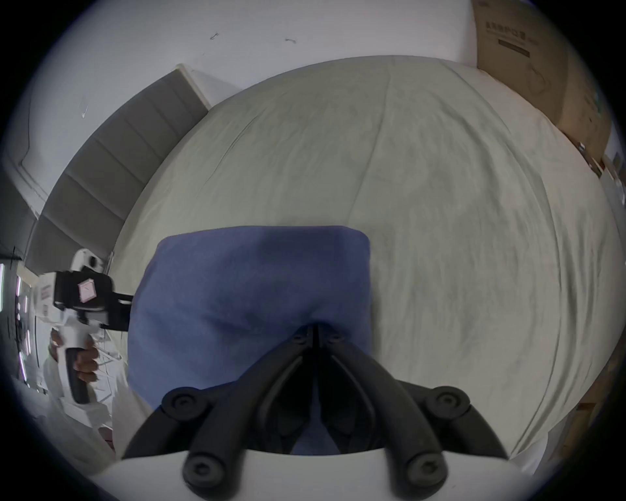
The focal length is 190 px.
> Find how much deeper pixel (268, 265) is than pixel (444, 286) in this image. Report lengths in meters. No need to be exact.
about 0.04 metres
> Tell me the distance from the camera to pixel (300, 206). Report lengths in meters. No need to be exact.
about 0.17 metres
> Can you tell how far pixel (379, 117) is from the camera (meters)? No need to be exact.
about 0.20 metres
> Judging from the image, how far is pixel (379, 117) from pixel (268, 265) (meters)? No need to be exact.
about 0.24 metres
> Please report the distance between the lens and pixel (408, 353). Report lengths in meters. No need to be exact.
about 0.10 metres
> Depth to pixel (243, 314), please. Report lengths in meters. No need to be exact.
about 0.14 metres
> What depth would a depth sensor at the camera report for pixel (246, 322) (meters)? No need to be exact.
about 0.13 metres
> Between pixel (246, 322) and pixel (408, 353), how far is it (meters)? No need to be exact.
about 0.12 metres
